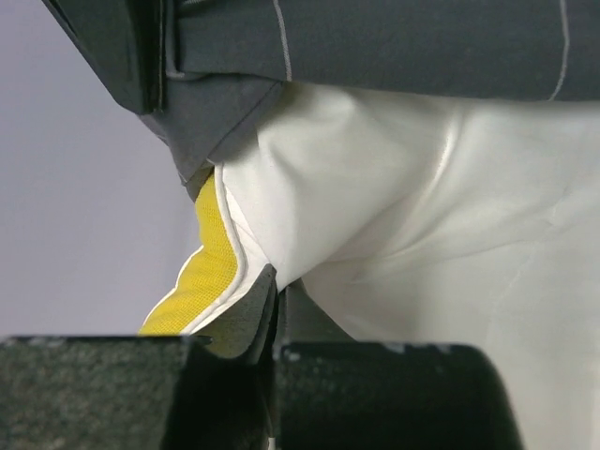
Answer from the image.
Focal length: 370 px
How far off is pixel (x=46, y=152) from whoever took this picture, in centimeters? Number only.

35.2

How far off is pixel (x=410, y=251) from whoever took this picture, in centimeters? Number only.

19.5

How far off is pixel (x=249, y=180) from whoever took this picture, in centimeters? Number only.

14.1

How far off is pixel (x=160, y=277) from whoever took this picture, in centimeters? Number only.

45.1

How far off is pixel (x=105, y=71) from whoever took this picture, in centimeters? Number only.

10.7

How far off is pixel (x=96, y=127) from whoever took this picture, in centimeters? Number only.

39.4

